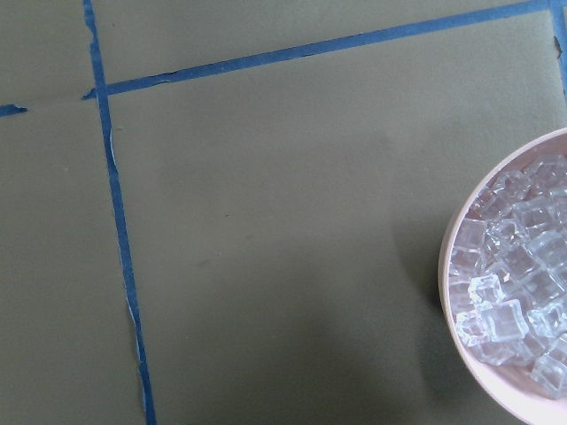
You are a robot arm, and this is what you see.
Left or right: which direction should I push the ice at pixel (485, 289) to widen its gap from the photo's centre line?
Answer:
right
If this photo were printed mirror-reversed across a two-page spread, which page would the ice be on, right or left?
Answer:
left
